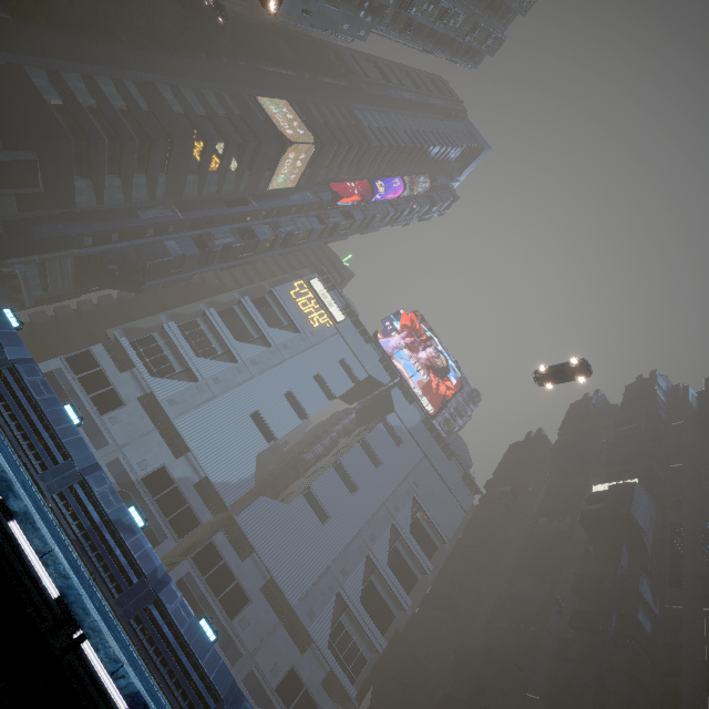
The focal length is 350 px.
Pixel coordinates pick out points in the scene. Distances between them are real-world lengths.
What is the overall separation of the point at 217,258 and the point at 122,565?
46.0 m

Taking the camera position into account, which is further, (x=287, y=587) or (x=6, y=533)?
(x=287, y=587)

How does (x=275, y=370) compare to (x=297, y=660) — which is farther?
(x=275, y=370)

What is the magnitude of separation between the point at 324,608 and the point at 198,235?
1996 inches

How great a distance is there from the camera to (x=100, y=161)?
35344 millimetres

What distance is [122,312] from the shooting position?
5825cm

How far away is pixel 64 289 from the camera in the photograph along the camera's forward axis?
42.9 metres

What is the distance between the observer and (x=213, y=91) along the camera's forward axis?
150 feet

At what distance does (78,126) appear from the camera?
33.7m

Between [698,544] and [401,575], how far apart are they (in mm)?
34871

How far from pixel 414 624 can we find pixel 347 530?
18037mm

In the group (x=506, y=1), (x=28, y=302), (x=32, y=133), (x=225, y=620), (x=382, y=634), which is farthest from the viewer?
(x=506, y=1)

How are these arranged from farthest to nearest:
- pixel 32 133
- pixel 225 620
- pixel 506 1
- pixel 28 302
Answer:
pixel 506 1
pixel 28 302
pixel 225 620
pixel 32 133

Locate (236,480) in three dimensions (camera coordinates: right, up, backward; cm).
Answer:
(-1432, -1526, -4303)

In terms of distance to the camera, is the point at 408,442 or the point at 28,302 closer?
the point at 28,302

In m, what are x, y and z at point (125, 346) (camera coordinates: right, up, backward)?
(-27.65, 1.00, -42.84)

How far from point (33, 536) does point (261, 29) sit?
69983 mm

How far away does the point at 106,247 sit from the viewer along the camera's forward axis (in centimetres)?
4144

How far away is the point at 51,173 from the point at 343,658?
59.9 meters

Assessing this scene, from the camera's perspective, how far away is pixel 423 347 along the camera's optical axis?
240ft

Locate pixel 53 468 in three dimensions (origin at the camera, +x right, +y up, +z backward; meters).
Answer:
(-12.78, -4.82, -15.06)

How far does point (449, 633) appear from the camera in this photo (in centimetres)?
4844

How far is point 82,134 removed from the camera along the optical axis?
1320 inches
